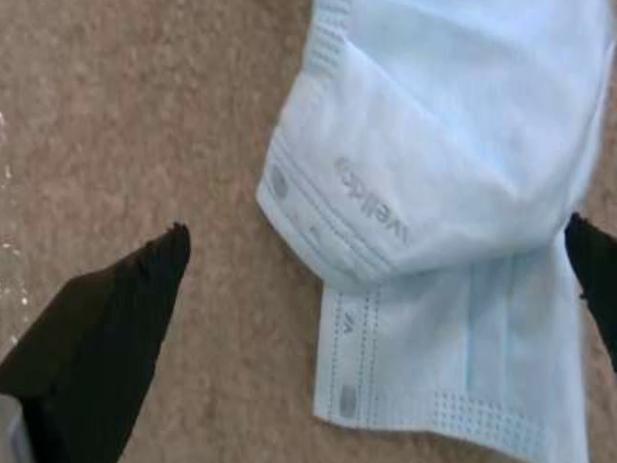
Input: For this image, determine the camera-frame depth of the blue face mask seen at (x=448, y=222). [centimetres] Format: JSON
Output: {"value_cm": 12.3}
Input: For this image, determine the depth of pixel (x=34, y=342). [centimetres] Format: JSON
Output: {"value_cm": 8.4}
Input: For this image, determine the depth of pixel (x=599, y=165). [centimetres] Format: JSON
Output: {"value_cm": 14.5}
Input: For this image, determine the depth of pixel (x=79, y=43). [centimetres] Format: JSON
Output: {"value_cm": 15.3}
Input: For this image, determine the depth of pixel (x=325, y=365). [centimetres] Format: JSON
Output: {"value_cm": 14.4}
